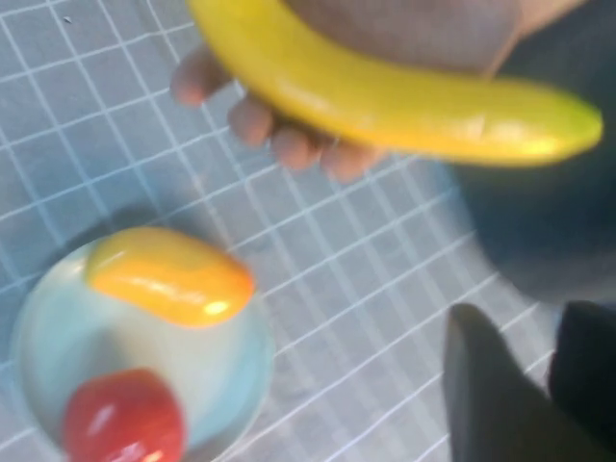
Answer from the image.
the spot at pixel [72, 45]/the spot at pixel [38, 394] closer to camera: the spot at pixel [38, 394]
the spot at pixel [415, 179] depth: 55.7 centimeters
the spot at pixel [410, 378] z-depth: 50.2 centimeters
camera range to the spot at pixel [242, 442]: 43.8 centimeters
depth of the spot at pixel [20, 117]: 43.6 centimeters
the spot at pixel [203, 194] distance from lens: 47.5 centimeters
Distance (the spot at pixel [242, 442], the spot at pixel [20, 117]): 29.4 centimeters
